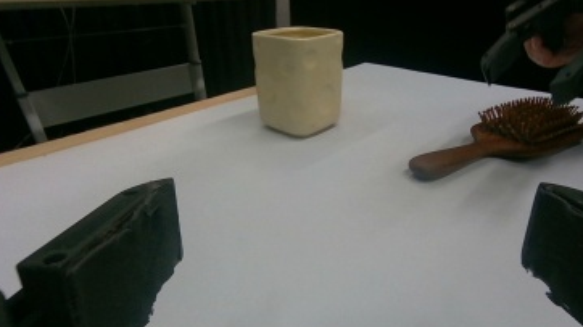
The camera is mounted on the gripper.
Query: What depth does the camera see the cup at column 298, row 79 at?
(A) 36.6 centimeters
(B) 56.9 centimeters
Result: A
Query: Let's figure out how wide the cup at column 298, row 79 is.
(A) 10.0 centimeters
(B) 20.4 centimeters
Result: A
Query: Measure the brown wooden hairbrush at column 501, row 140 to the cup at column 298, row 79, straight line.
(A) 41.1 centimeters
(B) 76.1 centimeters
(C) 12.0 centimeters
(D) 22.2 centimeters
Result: D
